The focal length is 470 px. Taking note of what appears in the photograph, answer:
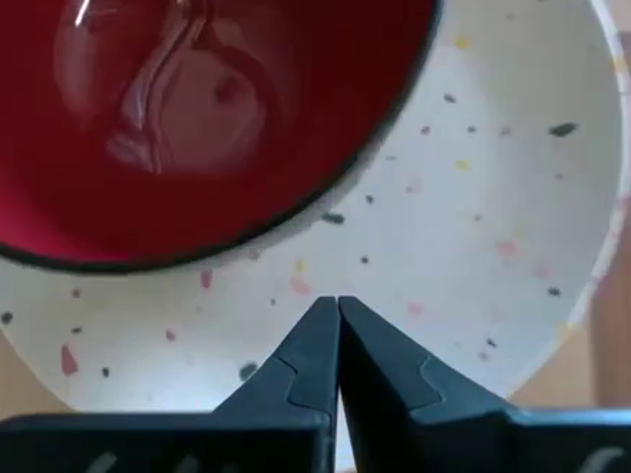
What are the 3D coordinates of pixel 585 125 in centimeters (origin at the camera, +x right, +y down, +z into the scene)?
(8.0, -3.3, 14.0)

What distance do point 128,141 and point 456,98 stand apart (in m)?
0.098

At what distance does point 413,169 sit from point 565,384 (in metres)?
0.073

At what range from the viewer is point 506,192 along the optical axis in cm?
13.9

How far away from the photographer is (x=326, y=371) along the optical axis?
6.9 cm

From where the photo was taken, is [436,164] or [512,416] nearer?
[512,416]

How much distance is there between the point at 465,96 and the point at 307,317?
92mm

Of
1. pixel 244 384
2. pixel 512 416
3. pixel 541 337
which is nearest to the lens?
pixel 512 416

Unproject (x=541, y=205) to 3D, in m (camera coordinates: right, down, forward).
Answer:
(0.066, -0.009, 0.138)

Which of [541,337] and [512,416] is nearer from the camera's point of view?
[512,416]

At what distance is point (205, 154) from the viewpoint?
13.1cm

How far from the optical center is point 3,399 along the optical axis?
140mm

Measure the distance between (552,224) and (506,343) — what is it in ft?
0.121

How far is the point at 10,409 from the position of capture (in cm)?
13.9

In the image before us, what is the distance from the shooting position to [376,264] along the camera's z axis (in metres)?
0.138

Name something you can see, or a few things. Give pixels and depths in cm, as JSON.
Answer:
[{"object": "glossy red bowl", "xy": [146, 106], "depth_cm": 13.4}, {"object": "cream speckled plate", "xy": [476, 235], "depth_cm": 13.9}]

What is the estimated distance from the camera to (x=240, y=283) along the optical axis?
13.7 centimetres

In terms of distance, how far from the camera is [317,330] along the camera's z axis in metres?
0.084
